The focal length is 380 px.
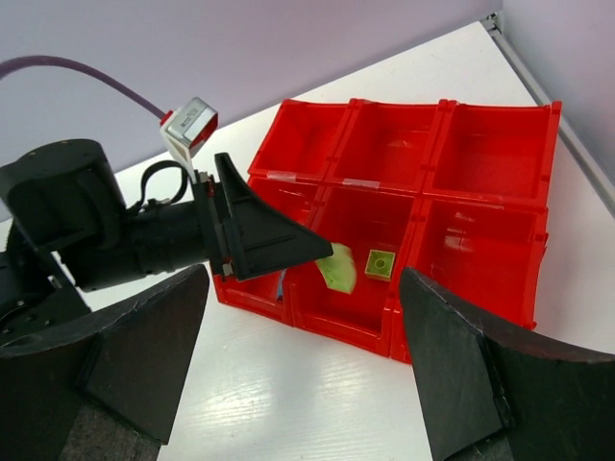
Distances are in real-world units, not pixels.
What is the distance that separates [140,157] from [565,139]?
722 mm

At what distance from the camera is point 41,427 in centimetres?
6.4

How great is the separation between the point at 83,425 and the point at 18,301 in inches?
8.62

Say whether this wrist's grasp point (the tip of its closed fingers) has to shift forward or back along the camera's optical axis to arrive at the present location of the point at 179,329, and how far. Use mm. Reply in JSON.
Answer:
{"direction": "back", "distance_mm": 28}

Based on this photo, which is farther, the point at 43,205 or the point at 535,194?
the point at 535,194

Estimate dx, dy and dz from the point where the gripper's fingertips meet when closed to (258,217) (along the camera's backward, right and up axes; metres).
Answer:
(-0.140, -0.038, 0.027)

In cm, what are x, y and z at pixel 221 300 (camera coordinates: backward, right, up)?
(-49.7, -12.3, -9.4)

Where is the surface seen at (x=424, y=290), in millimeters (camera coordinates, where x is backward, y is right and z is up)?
(-116, 34, -19)

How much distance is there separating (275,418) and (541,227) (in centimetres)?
35.3

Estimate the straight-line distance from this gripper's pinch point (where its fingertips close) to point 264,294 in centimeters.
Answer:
37.4

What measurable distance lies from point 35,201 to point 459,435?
259mm

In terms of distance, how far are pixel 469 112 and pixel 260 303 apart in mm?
360

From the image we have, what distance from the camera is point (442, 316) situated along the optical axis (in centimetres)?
9.8

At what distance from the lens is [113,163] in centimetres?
75.7

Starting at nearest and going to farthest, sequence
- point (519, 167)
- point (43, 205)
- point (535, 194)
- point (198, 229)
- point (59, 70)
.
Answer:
point (43, 205) → point (198, 229) → point (535, 194) → point (519, 167) → point (59, 70)

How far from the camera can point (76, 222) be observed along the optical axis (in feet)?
0.814

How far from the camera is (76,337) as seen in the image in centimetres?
7.8

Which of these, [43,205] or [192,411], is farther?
[192,411]

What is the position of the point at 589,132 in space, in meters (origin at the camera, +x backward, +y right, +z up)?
(-0.456, 0.335, 0.118)

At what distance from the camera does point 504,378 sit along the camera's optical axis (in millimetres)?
66

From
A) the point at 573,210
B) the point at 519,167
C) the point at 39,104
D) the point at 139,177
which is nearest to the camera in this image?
the point at 573,210

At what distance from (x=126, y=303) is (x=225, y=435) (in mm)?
419

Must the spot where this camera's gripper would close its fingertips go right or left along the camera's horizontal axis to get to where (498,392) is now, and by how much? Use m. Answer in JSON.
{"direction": "right", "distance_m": 0.039}

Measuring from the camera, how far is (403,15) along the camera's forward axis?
1.922 feet

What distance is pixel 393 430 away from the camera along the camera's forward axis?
15.34 inches

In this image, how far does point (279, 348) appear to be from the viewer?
475 mm
